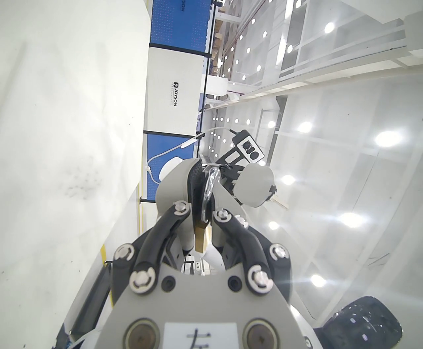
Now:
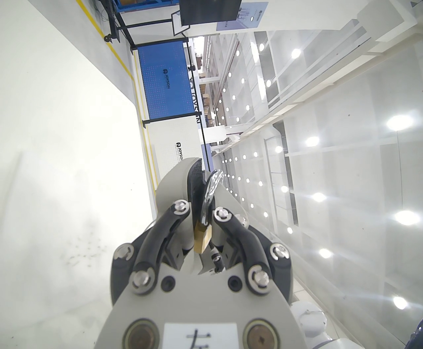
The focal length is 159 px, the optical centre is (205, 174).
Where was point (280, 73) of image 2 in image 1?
[305, 42]
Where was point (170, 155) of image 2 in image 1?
[164, 94]
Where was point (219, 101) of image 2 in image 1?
[231, 48]
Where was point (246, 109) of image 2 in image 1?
[256, 70]
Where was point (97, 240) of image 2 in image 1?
[94, 173]
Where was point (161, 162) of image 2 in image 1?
[152, 100]
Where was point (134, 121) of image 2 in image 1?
[145, 39]
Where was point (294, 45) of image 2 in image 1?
[332, 17]
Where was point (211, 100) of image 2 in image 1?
[223, 44]
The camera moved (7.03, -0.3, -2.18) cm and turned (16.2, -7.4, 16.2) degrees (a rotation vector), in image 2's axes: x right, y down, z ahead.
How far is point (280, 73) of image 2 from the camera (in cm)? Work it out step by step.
Same point in image 1: (305, 42)
Lens distortion: too large to triangulate
Depth: about 476.8 cm
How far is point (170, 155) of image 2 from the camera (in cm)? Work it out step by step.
Same point in image 1: (164, 94)
Lens distortion: small
With the camera's turn undone = (164, 94) rotated by (-16.2, 7.4, -16.2) degrees = (175, 155)
Parallax in x = 175 - 170 = 5 px, too small to triangulate
Depth: about 315.1 cm
